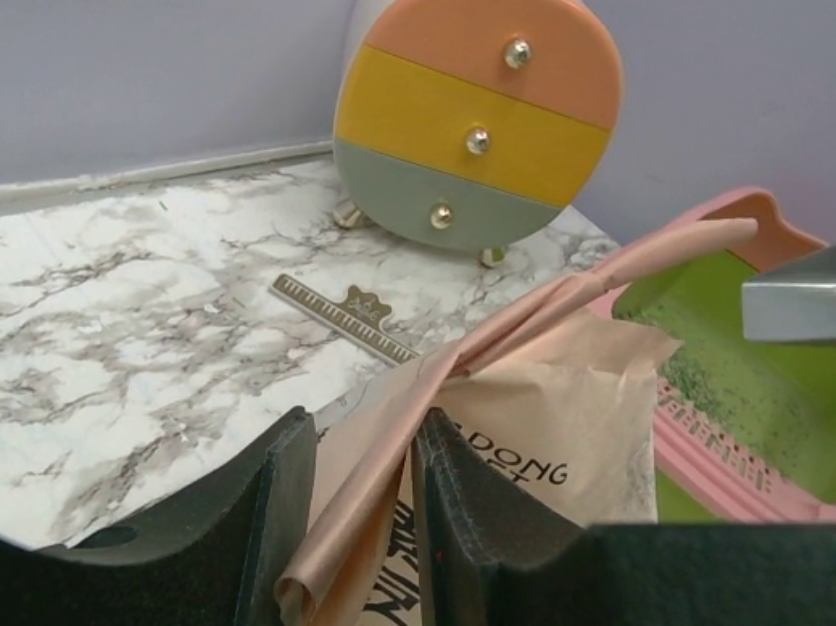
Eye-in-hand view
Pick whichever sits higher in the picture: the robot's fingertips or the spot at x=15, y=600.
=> In the picture, the robot's fingertips appear higher than the spot at x=15, y=600.
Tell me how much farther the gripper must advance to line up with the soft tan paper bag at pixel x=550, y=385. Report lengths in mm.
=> About 13 millimeters, forward only.
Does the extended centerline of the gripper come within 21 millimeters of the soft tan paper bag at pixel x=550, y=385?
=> no
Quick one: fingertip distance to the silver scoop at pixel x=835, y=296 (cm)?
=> The fingertips are 41.1 centimeters from the silver scoop at pixel x=835, y=296.
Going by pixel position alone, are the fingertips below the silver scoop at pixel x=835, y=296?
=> Yes.
